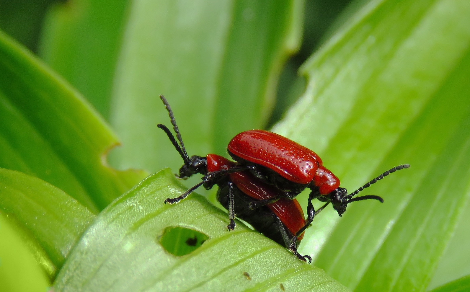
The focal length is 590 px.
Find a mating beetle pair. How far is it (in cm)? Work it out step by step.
Position in the image: (266, 182)
Opposite edges: (157, 125), (383, 200)
Span in pixels = √((383 - 157)² + (200 - 125)²) = 238 px
Real span ≈ 1.6 cm
Depth = focal length × real span / span in pixels = 590 × 1.6 / 238 = 4.0 cm
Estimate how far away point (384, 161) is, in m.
0.041
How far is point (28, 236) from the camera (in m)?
0.030
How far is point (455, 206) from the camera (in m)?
0.036
